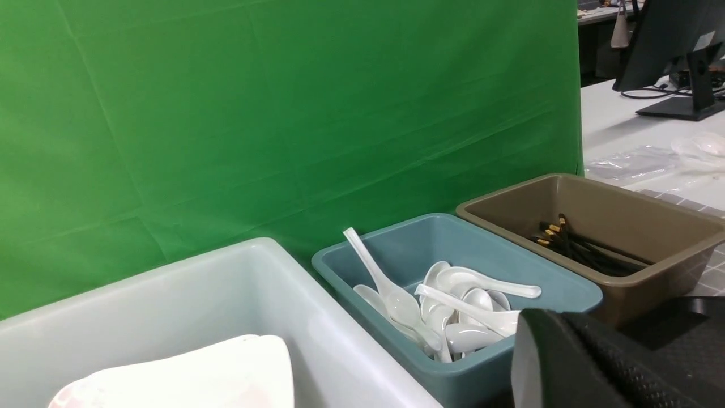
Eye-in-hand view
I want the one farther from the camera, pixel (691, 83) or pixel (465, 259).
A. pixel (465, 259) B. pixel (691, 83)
B
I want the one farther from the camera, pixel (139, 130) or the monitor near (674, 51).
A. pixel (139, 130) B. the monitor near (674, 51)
B
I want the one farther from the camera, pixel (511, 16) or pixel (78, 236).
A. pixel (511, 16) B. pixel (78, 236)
A
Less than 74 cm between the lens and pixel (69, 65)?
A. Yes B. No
A
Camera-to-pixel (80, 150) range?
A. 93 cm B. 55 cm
B
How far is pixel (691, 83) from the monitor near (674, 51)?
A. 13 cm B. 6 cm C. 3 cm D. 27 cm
A
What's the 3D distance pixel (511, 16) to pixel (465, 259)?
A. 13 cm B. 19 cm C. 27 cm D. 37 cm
D
